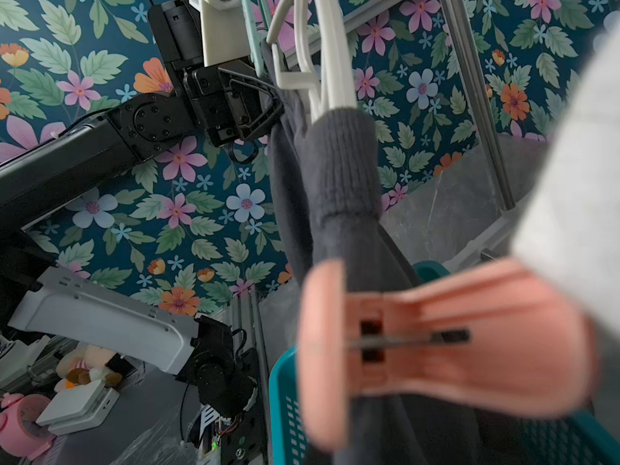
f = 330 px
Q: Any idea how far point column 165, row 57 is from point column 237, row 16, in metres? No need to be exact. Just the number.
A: 0.11
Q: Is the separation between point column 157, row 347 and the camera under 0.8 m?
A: yes
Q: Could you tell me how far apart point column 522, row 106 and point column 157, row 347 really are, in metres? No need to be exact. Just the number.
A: 0.82
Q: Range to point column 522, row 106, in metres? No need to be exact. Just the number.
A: 0.68
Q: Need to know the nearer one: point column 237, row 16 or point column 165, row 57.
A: point column 237, row 16
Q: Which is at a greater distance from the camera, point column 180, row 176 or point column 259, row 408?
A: point column 180, row 176
